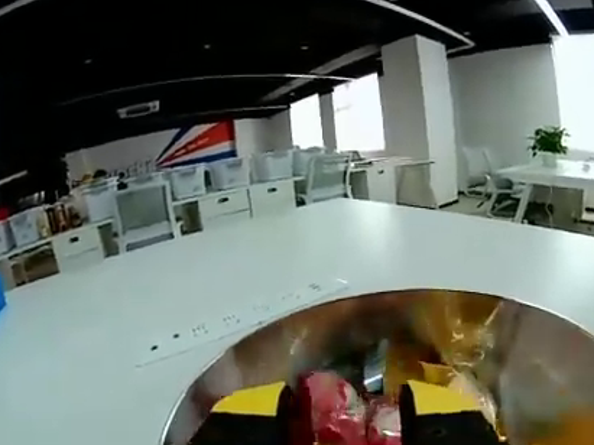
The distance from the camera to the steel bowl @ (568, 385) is 8.9 centimeters.
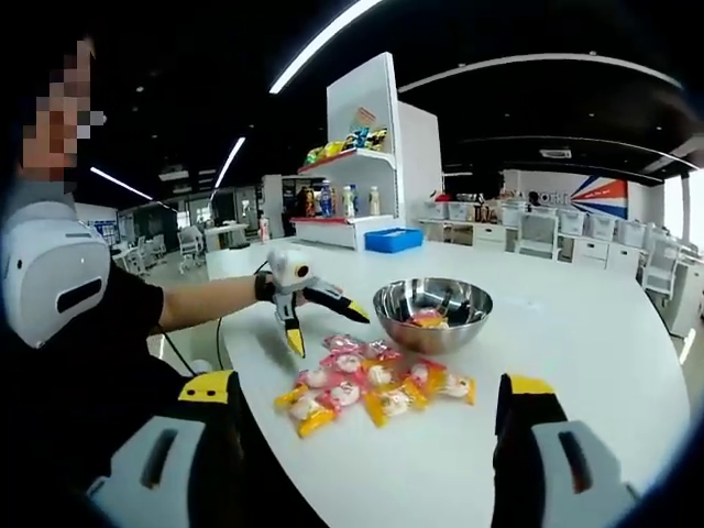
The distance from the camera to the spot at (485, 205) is 233.6 centimeters.
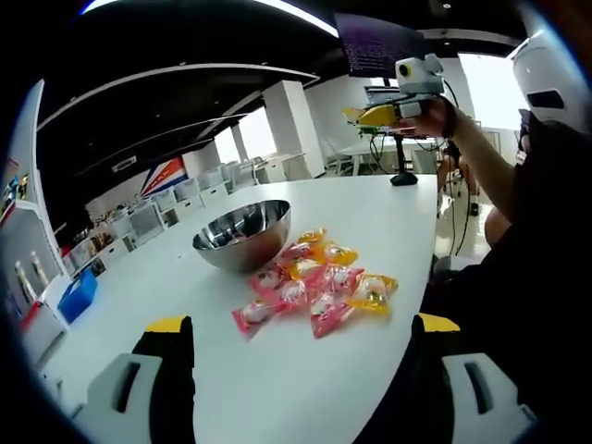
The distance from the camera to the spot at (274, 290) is 26.8 centimeters.
